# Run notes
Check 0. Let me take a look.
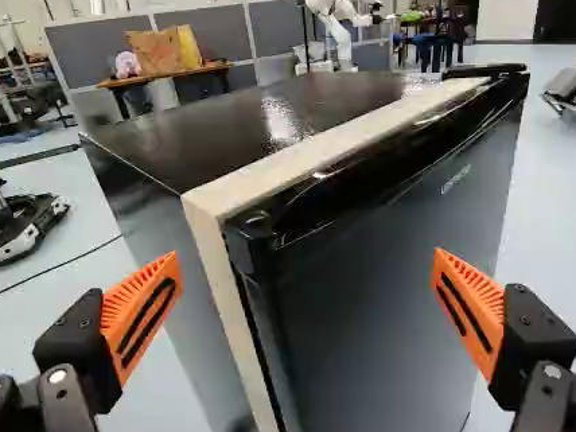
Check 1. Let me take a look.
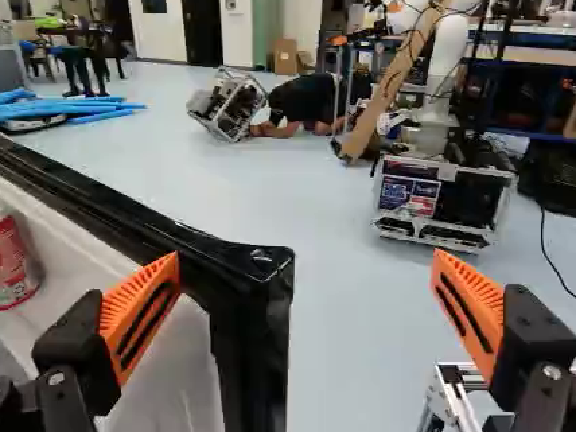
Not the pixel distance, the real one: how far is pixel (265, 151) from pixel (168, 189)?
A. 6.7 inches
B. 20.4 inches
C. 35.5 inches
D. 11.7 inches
C.
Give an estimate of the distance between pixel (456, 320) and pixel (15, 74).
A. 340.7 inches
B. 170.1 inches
B.
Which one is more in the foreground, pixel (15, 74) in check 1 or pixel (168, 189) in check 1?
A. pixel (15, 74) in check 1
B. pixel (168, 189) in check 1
B.
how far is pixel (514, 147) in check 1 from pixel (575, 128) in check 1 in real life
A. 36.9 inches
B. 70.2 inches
A.
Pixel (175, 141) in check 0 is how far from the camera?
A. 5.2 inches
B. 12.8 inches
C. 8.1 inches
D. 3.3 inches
B.
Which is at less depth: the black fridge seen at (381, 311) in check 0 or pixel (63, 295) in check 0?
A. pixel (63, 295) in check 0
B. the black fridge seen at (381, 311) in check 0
B.
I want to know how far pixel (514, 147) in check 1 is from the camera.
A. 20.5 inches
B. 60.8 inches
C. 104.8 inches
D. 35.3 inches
C.
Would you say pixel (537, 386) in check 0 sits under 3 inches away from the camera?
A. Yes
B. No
B.
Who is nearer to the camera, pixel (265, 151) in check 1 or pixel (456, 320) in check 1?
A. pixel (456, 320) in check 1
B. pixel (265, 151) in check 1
A.
